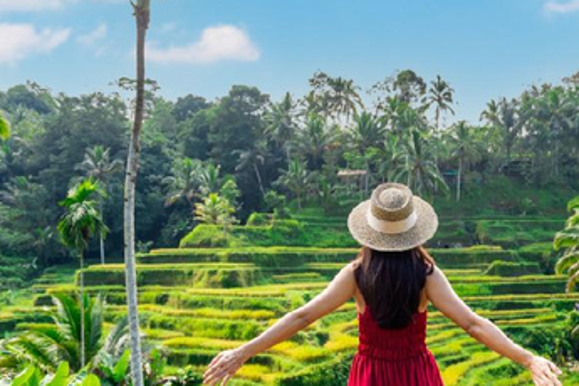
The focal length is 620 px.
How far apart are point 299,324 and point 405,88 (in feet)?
151

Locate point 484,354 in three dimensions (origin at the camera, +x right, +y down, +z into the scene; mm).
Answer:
(6159, 5123, 18519)

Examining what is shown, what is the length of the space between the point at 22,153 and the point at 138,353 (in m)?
36.4

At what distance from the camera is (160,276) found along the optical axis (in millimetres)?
24960

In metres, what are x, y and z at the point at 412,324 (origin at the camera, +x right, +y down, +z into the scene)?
(0.42, 0.45, 2.06)

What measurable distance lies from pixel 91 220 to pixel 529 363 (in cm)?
1532

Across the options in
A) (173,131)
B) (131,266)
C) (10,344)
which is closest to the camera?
(131,266)

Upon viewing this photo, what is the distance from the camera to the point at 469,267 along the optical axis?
90.1 feet

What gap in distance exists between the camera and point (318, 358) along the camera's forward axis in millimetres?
16071

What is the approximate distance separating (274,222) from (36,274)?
12.2 metres

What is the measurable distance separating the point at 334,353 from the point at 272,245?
529 inches

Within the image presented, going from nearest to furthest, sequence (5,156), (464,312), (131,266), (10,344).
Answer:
1. (464,312)
2. (131,266)
3. (10,344)
4. (5,156)

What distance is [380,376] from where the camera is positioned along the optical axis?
2055 millimetres

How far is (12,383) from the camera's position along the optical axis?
5.45 metres

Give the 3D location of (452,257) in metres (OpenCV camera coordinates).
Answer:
(7.60, 3.00, 27.90)

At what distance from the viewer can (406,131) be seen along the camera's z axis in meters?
33.8

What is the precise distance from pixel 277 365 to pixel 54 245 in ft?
74.6

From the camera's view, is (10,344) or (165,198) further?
(165,198)

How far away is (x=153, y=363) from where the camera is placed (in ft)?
43.9

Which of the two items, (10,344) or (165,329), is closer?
(10,344)

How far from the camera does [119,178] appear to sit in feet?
125

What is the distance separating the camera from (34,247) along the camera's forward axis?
35.1 m

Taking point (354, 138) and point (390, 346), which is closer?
point (390, 346)
